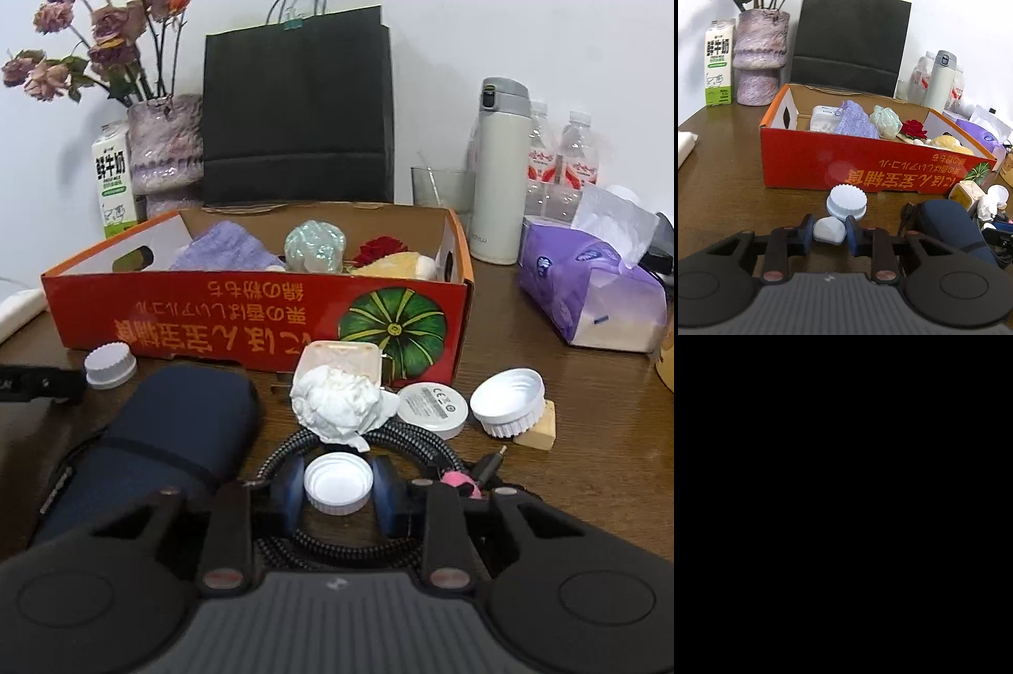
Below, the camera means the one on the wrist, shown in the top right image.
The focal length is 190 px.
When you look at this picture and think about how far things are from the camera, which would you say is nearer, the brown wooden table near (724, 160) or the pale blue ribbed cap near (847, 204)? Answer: That's the pale blue ribbed cap.
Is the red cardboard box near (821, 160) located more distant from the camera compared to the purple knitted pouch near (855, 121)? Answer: No.
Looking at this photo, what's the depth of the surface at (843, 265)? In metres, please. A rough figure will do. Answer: 0.14 metres or so.
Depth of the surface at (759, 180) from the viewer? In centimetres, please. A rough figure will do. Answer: Around 20 centimetres.
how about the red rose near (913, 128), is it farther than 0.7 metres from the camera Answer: No.
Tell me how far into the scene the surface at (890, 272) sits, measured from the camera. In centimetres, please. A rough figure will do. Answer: Somewhere near 6 centimetres.
